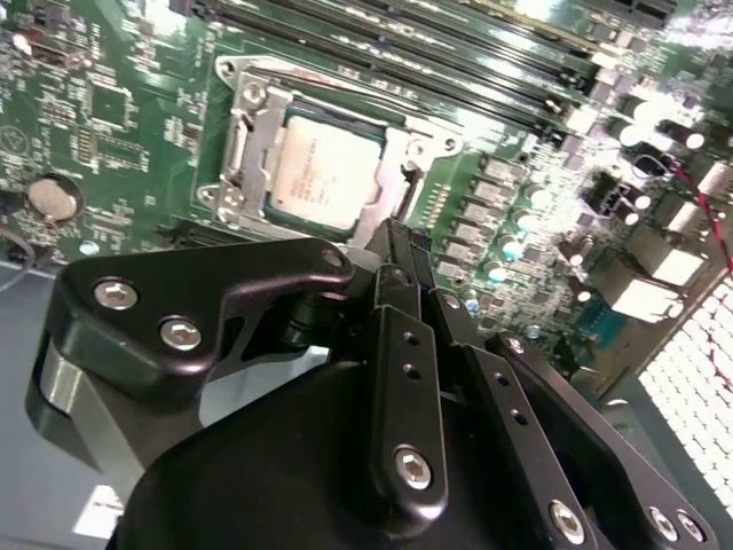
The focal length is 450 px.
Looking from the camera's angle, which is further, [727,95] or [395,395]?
[727,95]

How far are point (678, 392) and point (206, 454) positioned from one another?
7.75 inches

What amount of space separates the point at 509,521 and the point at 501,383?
0.032 metres

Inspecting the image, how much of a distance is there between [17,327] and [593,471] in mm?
222

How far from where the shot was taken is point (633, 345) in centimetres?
21.3

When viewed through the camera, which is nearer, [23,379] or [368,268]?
[368,268]

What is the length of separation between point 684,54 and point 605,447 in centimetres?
16.0

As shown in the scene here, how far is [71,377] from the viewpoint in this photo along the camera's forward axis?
7.1cm

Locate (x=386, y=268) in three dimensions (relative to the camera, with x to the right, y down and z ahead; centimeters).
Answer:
(0.6, -0.1, 12.2)

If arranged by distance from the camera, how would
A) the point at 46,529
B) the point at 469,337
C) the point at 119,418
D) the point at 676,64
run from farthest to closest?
the point at 676,64 > the point at 46,529 > the point at 469,337 > the point at 119,418

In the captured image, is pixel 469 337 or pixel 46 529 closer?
pixel 469 337

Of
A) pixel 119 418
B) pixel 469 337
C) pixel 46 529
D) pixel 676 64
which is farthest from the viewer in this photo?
pixel 676 64

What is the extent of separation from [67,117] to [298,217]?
4.13 inches

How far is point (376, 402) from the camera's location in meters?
0.073

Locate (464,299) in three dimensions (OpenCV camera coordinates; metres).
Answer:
(0.050, 0.014, 0.229)

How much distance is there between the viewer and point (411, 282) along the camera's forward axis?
4.80 inches

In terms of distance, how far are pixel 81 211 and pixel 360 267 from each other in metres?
0.161

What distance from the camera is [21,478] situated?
5.75 inches

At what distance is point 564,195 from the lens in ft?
0.660

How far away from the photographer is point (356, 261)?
0.126 m

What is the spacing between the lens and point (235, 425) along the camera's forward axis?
67mm

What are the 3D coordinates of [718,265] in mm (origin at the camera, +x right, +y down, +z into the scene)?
(143, -3, 182)

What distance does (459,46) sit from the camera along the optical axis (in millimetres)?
169
